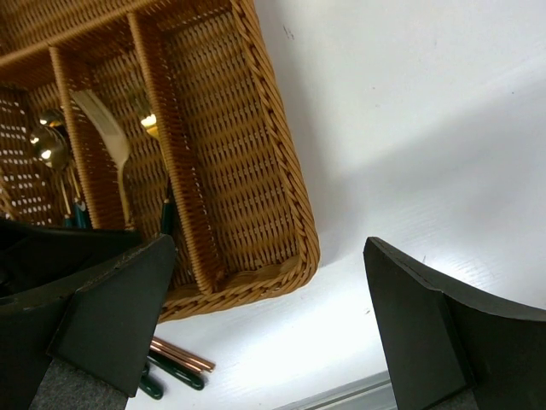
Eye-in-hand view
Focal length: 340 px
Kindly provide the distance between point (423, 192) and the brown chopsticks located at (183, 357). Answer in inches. About 11.8 in.
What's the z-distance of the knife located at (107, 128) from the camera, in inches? About 13.1 in.
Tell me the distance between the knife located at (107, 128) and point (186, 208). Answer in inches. About 5.1 in.
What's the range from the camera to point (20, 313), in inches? About 2.5 in.
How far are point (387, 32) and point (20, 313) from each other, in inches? About 13.1 in.
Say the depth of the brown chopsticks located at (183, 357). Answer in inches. About 14.1 in.
